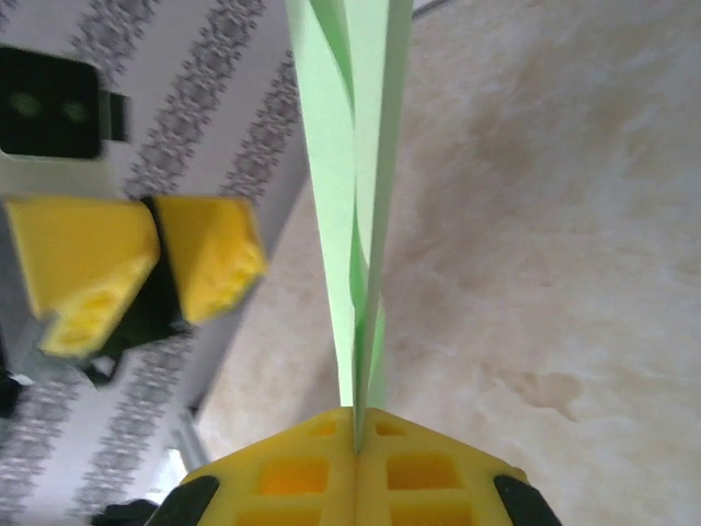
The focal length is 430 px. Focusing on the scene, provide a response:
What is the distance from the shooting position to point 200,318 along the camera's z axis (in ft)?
0.602

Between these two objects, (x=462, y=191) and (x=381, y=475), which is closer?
(x=381, y=475)

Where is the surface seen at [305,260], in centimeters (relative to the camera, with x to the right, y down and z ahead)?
(-6.5, -1.1, 61.7)

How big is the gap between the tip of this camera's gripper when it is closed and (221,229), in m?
0.095

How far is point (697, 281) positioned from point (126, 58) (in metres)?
0.723

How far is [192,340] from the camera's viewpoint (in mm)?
733

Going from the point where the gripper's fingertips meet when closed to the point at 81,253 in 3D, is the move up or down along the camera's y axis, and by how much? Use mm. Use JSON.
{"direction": "up", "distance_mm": 39}

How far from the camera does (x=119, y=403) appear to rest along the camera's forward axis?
0.688 m

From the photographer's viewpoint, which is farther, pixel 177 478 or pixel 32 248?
pixel 177 478

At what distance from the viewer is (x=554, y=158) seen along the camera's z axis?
0.351 metres

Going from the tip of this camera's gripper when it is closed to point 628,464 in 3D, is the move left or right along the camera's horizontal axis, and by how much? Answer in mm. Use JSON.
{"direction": "right", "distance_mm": 153}

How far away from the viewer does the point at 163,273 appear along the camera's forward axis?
0.615 feet

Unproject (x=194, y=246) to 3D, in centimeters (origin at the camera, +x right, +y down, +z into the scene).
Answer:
(-6.2, -0.9, 17.0)

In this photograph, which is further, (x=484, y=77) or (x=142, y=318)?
(x=484, y=77)

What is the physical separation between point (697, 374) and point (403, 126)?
16.51 inches

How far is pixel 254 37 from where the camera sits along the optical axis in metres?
0.715

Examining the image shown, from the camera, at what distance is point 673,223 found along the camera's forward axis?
0.264 m

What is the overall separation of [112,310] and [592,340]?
0.271 meters

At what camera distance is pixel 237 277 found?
0.551 ft

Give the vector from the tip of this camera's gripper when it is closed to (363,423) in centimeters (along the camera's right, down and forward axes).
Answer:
(0.2, -0.7, -1.5)

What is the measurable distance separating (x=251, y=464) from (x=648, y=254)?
0.287m

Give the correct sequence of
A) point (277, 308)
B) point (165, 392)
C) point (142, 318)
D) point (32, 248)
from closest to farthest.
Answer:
point (32, 248) → point (142, 318) → point (277, 308) → point (165, 392)

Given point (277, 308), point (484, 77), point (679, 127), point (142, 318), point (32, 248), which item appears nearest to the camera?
point (32, 248)

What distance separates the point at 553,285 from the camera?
30.9cm

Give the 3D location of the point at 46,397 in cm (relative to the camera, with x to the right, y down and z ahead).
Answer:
(-45.3, 19.3, 63.4)

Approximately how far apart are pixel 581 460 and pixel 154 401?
665 millimetres

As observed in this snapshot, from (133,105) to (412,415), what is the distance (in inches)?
23.44
